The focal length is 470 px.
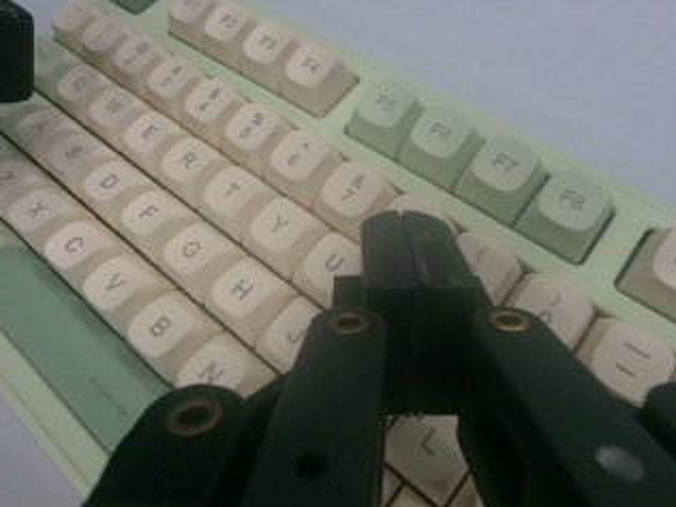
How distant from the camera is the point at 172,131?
14.3 cm

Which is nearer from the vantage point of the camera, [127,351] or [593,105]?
[127,351]

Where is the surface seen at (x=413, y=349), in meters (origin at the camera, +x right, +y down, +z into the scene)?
(0.013, 0.016, 0.077)

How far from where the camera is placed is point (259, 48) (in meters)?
0.148

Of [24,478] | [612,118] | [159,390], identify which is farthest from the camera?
[612,118]

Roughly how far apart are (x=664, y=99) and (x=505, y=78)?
0.195ft

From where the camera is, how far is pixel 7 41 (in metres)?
0.120

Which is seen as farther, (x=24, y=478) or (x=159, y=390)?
(x=24, y=478)

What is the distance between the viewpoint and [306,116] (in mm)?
144

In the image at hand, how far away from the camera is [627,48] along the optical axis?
183mm

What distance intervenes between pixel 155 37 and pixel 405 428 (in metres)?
0.160

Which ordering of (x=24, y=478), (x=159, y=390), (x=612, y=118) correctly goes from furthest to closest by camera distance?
(x=612, y=118) → (x=24, y=478) → (x=159, y=390)

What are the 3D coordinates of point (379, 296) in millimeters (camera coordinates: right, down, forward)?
(7, 7, 77)

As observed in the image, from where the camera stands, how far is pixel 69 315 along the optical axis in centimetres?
12.1

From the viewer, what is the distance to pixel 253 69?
5.93 inches

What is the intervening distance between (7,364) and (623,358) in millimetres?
146

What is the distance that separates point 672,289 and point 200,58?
156 millimetres

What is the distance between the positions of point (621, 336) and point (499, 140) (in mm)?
55

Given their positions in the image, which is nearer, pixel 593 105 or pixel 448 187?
pixel 448 187

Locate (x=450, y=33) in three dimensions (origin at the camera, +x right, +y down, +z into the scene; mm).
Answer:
(49, -96, 199)

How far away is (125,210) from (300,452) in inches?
4.10

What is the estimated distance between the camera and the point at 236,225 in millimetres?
126

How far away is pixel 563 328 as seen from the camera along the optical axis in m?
0.097
